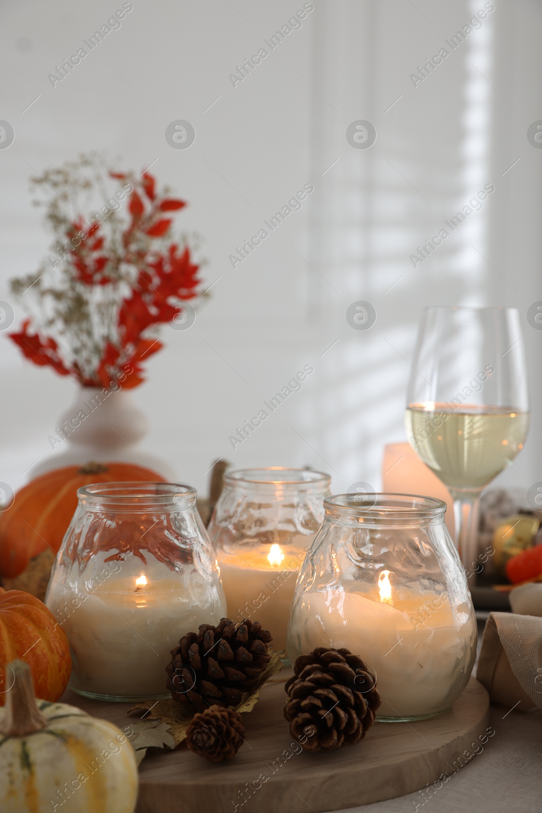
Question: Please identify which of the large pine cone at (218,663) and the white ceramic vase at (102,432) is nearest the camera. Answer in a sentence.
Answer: Measured from the camera, the closer of the large pine cone at (218,663) and the white ceramic vase at (102,432) is the large pine cone.

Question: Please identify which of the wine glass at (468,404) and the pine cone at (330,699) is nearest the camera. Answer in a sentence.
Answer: Measured from the camera, the closer of the wine glass at (468,404) and the pine cone at (330,699) is the pine cone.

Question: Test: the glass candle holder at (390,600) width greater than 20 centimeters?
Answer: Nope.

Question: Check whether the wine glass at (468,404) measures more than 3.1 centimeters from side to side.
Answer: Yep.

